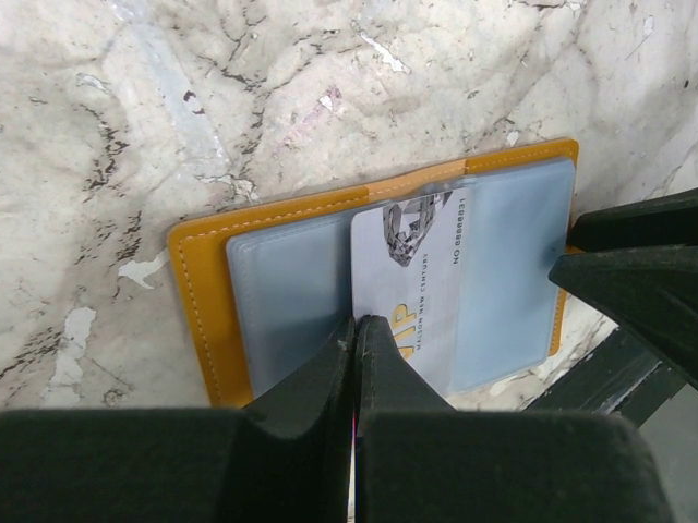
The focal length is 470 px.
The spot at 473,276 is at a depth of 0.178 m.
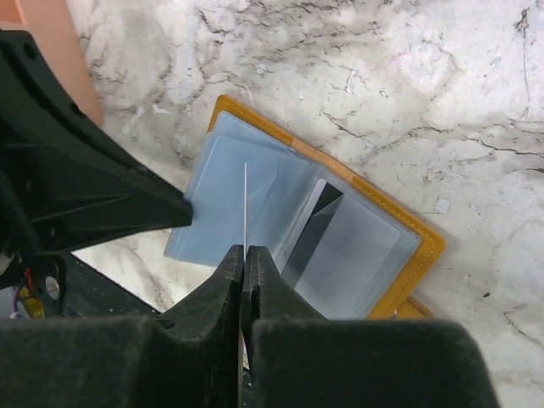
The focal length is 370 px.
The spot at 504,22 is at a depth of 0.156 m.
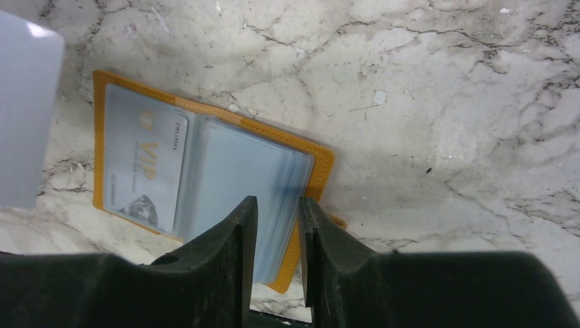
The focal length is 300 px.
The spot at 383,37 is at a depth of 0.145 m.
